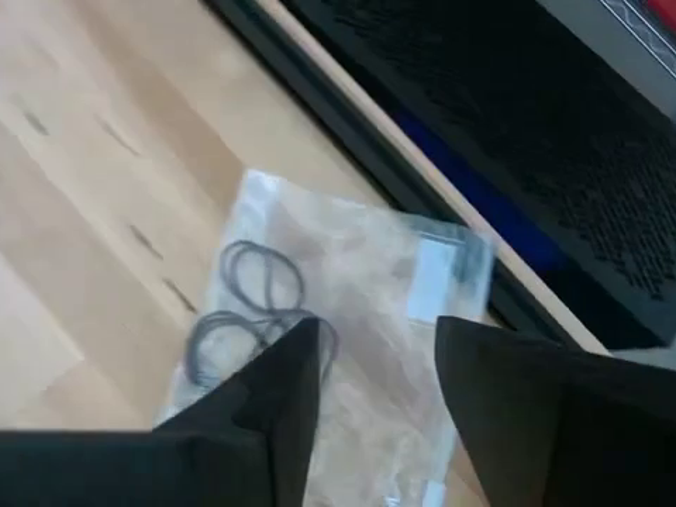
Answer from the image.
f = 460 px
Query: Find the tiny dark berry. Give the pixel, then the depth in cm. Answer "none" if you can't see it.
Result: none
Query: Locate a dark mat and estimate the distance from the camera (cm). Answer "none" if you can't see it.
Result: (544, 127), 51.2cm
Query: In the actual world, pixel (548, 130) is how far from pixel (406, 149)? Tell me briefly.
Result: Around 30.8cm, point to point.
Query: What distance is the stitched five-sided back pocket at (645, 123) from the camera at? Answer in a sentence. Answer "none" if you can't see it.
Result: none
